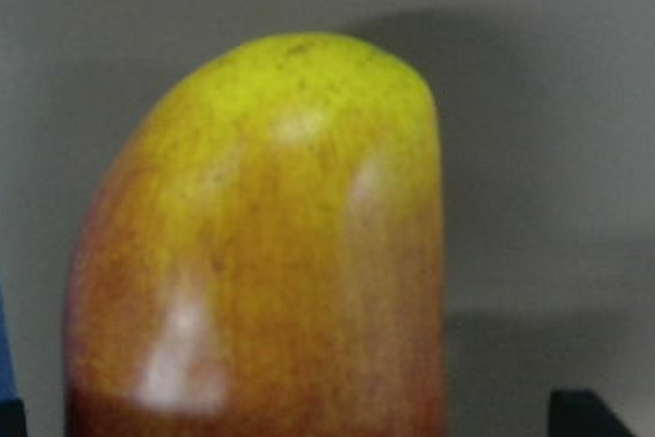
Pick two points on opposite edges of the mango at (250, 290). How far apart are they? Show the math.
True span: about 5.8 cm
Endpoints: (69, 290), (443, 290)
Span in the image = 443 - 69 = 374 px
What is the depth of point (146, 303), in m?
0.12
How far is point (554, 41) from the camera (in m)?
0.17
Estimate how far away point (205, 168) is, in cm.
11.9
